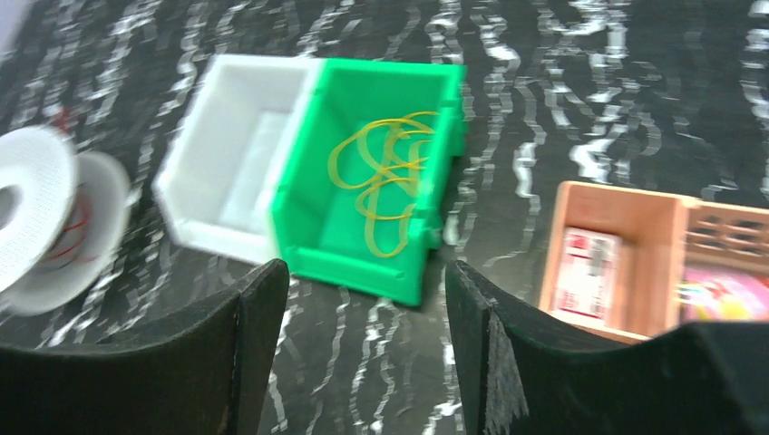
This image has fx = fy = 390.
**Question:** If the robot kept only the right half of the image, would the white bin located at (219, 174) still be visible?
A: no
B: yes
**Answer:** A

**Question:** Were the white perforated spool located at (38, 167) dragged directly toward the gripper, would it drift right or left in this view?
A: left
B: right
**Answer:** B

